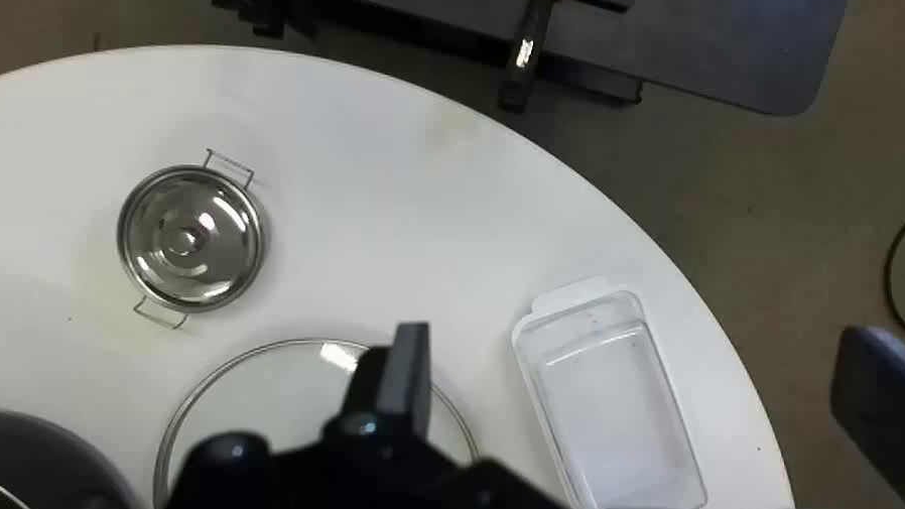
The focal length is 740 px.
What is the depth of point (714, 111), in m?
1.29
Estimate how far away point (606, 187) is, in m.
1.31
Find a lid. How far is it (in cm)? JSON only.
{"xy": [189, 236], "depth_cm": 49.8}
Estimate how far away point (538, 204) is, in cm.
53.0
